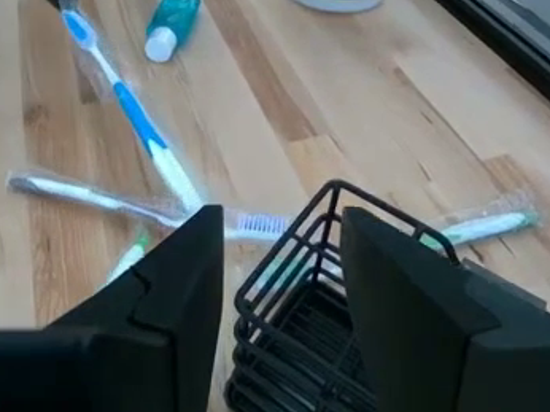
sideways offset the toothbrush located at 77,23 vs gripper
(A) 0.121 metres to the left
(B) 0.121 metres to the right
A

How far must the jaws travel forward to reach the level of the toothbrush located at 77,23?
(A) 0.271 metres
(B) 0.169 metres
A

